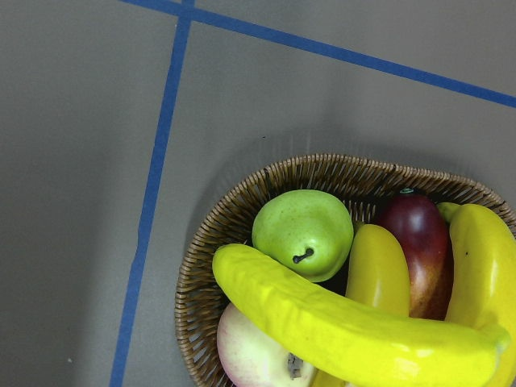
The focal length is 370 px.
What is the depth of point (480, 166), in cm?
35.5
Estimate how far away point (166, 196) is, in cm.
30.4
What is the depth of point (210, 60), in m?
0.30
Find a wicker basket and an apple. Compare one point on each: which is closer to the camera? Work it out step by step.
Wicker basket: at (360, 181), depth ≈ 30.4 cm
Apple: at (303, 226), depth ≈ 24.9 cm
Depths: 24.9 < 30.4
Answer: apple
